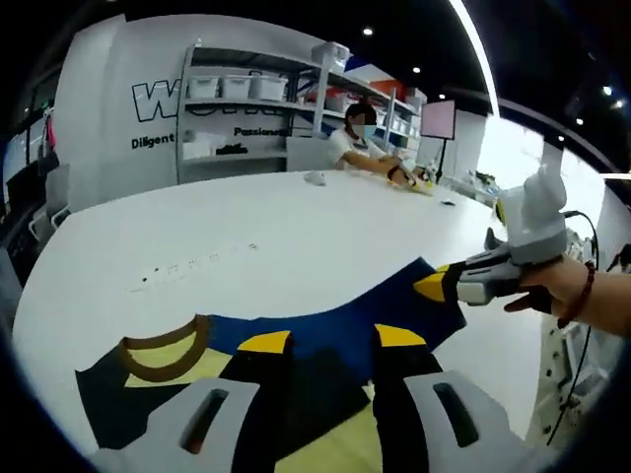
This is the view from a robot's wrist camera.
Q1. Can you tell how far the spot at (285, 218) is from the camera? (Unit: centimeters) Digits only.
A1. 54.1

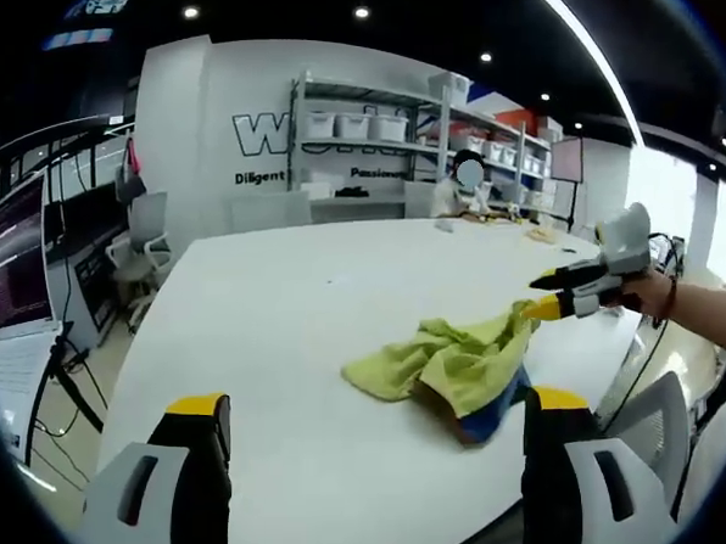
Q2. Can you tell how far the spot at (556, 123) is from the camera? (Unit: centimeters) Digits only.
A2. 348.3

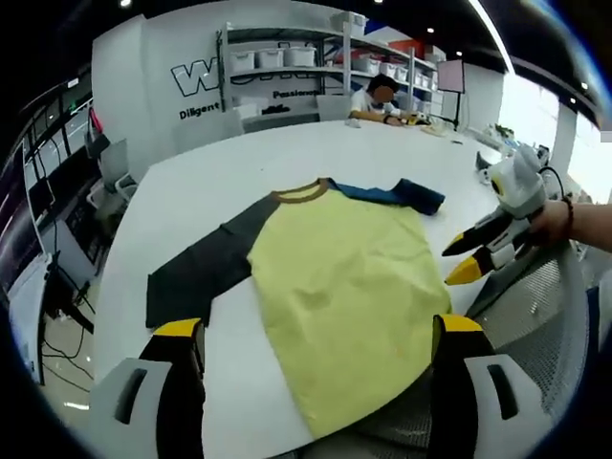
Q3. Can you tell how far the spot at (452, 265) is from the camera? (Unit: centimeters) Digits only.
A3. 27.6

